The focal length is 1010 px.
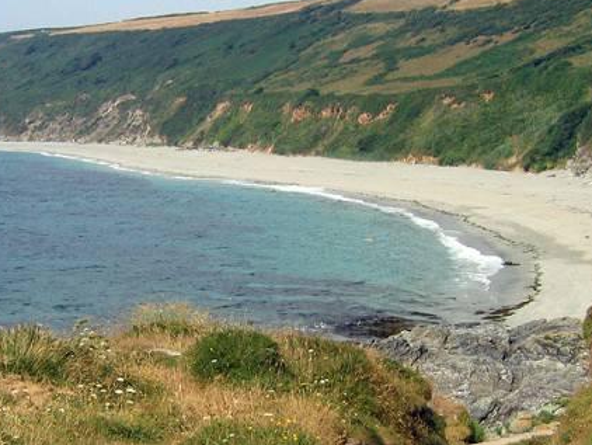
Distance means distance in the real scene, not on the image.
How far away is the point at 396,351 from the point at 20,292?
629 inches

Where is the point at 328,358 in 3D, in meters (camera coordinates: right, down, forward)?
(0.42, 1.75, 13.03)

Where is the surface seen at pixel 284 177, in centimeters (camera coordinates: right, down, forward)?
(-95, -349, 7883)

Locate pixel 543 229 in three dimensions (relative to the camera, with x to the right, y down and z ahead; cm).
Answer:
(1124, 33, 4652)

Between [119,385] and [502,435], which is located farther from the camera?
[502,435]

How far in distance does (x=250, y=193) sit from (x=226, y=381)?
58.1 m

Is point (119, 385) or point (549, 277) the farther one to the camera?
point (549, 277)

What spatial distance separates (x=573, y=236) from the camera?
144ft

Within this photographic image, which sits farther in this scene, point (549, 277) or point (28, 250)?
point (28, 250)

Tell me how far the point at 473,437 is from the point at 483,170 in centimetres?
5684

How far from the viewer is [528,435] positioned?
1530 centimetres

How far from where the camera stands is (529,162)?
6932cm

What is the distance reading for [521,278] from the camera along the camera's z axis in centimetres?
3653

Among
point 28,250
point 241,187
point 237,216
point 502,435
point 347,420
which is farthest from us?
point 241,187

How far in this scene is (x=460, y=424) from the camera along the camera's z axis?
1662cm

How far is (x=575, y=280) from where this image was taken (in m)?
35.5

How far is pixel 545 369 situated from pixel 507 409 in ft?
8.89

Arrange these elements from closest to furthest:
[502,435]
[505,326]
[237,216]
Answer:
[502,435] < [505,326] < [237,216]

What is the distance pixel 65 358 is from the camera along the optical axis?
1159cm

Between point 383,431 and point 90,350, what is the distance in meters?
3.61

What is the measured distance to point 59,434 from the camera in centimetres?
913

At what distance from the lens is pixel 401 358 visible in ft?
81.4

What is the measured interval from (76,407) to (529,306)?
77.2 feet
